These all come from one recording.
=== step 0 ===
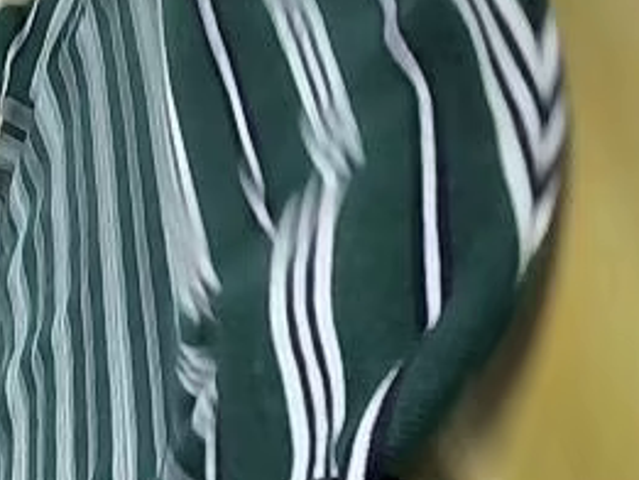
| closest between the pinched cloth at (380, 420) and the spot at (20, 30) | the pinched cloth at (380, 420) |
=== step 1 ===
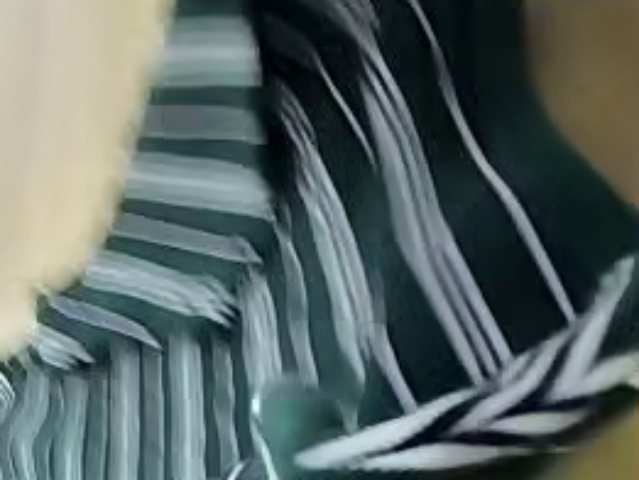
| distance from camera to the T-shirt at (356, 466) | 72 millimeters |
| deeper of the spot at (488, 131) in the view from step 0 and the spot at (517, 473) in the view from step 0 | the spot at (488, 131) in the view from step 0 |
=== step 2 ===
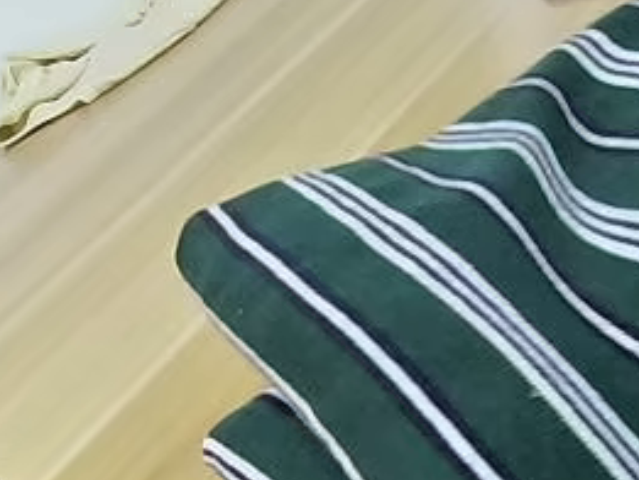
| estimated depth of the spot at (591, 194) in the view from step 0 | 107 millimeters |
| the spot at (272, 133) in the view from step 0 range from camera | 161 millimeters |
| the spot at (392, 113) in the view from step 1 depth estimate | 201 millimeters |
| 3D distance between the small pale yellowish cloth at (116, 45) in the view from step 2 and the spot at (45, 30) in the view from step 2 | 112 millimeters |
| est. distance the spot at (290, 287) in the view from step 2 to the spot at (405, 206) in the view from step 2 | 31 millimeters |
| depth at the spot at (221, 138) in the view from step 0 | 174 millimeters |
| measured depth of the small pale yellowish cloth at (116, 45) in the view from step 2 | 586 millimeters |
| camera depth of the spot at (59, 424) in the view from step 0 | 210 millimeters |
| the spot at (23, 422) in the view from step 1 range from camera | 301 millimeters |
